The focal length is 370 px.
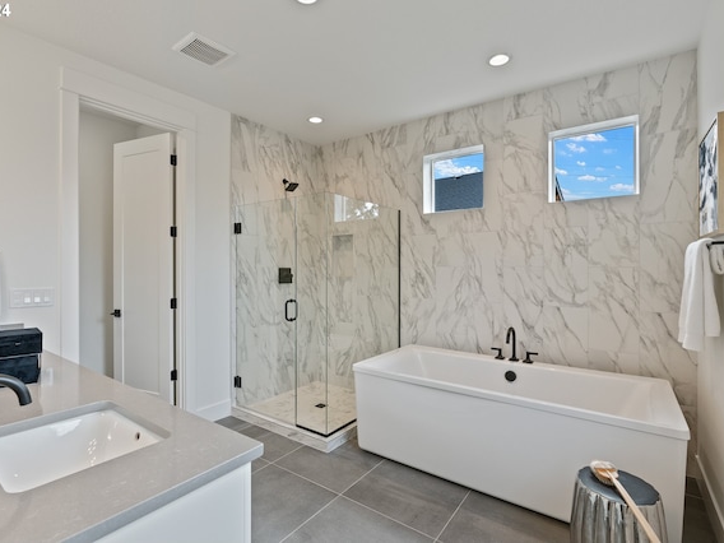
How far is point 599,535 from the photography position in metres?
1.52

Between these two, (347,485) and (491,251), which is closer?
(347,485)

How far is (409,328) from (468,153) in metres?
1.76

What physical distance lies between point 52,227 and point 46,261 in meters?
0.23

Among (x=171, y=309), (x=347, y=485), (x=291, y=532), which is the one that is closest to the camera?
(x=291, y=532)

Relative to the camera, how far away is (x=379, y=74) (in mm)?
2786

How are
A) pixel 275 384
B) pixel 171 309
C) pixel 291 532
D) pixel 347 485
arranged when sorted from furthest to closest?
pixel 275 384
pixel 171 309
pixel 347 485
pixel 291 532

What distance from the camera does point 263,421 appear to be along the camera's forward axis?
3.32m

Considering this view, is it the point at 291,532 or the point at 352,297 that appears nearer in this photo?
the point at 291,532

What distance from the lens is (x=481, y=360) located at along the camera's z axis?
3.07 metres

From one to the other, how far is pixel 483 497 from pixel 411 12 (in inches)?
114

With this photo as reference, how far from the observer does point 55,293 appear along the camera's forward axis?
243 centimetres

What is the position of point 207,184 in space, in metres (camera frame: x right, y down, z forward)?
(-1.40, -0.79, 3.33)

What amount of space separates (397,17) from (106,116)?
323cm

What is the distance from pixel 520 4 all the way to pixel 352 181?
239cm

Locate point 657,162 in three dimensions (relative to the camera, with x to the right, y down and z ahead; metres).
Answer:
(2.05, -0.76, 2.57)

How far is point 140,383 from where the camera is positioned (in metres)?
3.32

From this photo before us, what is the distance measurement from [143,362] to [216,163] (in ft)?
6.28

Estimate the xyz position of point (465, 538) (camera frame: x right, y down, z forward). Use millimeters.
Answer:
(541, 1390, 1921)

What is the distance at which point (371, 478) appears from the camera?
2.47 m

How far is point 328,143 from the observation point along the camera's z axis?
4.35 metres

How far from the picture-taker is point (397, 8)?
206cm

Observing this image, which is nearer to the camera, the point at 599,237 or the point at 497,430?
the point at 497,430
